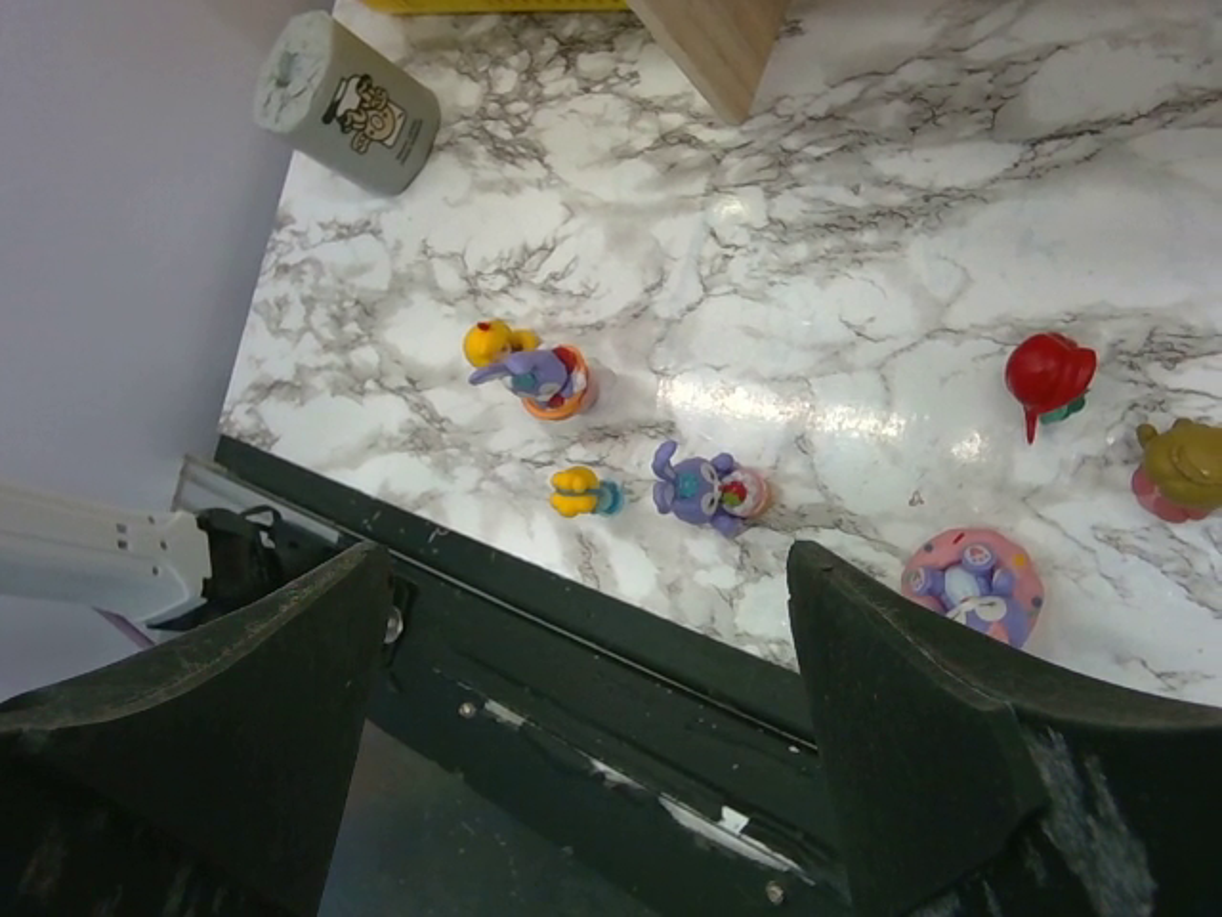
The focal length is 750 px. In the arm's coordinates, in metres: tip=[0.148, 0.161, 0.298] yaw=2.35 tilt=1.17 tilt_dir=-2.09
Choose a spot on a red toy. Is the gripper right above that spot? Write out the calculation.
Red toy: at (1051, 371)
Where the gripper would land: (911, 600)
Error right in the image ≈ 0.078 m
Error up in the image ≈ 0.093 m
Image right, in the arm's axes = (cos(yaw), sin(yaw)) = (cos(2.35), sin(2.35)) = (-0.703, 0.711)
Image up, in the arm's axes = (-sin(yaw), cos(yaw)) = (-0.711, -0.703)
Move = error right × image right + error up × image up = 0.078 × (-0.703, 0.711) + 0.093 × (-0.711, -0.703) = (-0.121, -0.010) m
New position = tip + move = (0.148, 0.161) + (-0.121, -0.010) = (0.027, 0.151) m
Length of the move = √((-0.121)² + (-0.010)²) = 0.121 m
Lined up (within 0.02 m)? 0.121 ≥ 0.02, so no
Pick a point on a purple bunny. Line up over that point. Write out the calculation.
Purple bunny: at (684, 491)
Where the gripper would land: (911, 600)
Error right in the image ≈ -0.099 m
Error up in the image ≈ 0.059 m
Image right, in the arm's axes = (cos(yaw), sin(yaw)) = (cos(2.35), sin(2.35)) = (-0.703, 0.711)
Image up, in the arm's axes = (-sin(yaw), cos(yaw)) = (-0.711, -0.703)
Move = error right × image right + error up × image up = -0.099 × (-0.703, 0.711) + 0.059 × (-0.711, -0.703) = (0.028, -0.112) m
New position = tip + move = (0.148, 0.161) + (0.028, -0.112) = (0.176, 0.049) m
Length of the move = √(0.028² + (-0.112)²) = 0.115 m
Lined up already (within 0.02 m)? 0.115 ≥ 0.02, so no
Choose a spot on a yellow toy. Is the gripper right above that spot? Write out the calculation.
Yellow toy: at (489, 342)
Where the gripper would land: (911, 600)
Error right in the image ≈ -0.243 m
Error up in the image ≈ 0.177 m
Image right, in the arm's axes = (cos(yaw), sin(yaw)) = (cos(2.35), sin(2.35)) = (-0.703, 0.711)
Image up, in the arm's axes = (-sin(yaw), cos(yaw)) = (-0.711, -0.703)
Move = error right × image right + error up × image up = -0.243 × (-0.703, 0.711) + 0.177 × (-0.711, -0.703) = (0.045, -0.297) m
New position = tip + move = (0.148, 0.161) + (0.045, -0.297) = (0.193, -0.136) m
Length of the move = √(0.045² + (-0.297)²) = 0.300 m
Lined up (within 0.02 m)? 0.300 ≥ 0.02, so no
